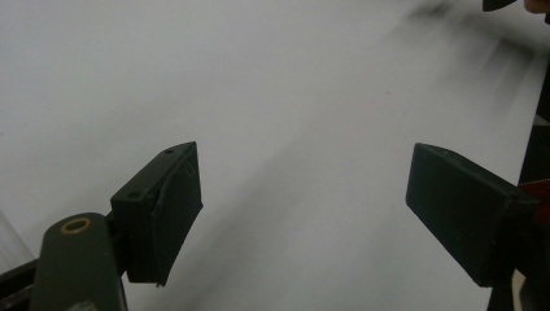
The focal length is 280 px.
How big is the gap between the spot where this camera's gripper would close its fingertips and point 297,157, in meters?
0.062

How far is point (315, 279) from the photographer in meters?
0.140

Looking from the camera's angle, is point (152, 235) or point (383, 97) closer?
point (152, 235)

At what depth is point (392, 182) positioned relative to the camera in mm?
180

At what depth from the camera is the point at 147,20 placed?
205mm

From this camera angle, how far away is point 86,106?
16.0 cm

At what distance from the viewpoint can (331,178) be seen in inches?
6.75

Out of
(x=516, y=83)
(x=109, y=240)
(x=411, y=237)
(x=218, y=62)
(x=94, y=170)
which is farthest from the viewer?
(x=516, y=83)

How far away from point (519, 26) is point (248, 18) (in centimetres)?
32.8

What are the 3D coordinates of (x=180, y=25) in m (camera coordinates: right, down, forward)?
(-0.071, -0.098, 0.210)

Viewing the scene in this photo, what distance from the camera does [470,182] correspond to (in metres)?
0.077

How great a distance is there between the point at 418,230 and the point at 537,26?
352mm

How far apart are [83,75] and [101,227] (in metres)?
0.145

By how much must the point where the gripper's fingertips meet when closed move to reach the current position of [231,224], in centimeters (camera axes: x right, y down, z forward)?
(-3.2, 3.3, 3.3)

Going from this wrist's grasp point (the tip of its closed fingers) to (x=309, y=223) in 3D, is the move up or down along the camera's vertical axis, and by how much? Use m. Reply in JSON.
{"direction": "down", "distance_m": 0.035}

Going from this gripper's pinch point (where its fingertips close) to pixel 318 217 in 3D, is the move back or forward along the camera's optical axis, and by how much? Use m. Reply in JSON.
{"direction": "forward", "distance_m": 0.045}

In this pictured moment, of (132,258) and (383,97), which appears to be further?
(383,97)

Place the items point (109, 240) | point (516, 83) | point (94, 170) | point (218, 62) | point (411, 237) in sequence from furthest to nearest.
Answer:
point (516, 83), point (218, 62), point (411, 237), point (94, 170), point (109, 240)

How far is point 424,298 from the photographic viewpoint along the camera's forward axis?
0.147 meters

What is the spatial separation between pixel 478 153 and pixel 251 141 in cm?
17.3

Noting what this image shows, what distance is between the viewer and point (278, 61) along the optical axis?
0.699 feet

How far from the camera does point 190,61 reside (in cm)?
19.3

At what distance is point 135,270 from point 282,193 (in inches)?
3.82

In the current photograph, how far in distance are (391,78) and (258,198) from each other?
15.8cm

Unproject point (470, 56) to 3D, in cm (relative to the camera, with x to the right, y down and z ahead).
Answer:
(19.4, -9.9, 27.8)

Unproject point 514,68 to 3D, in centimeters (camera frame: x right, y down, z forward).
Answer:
(24.3, -8.9, 28.4)

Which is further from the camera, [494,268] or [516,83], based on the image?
[516,83]
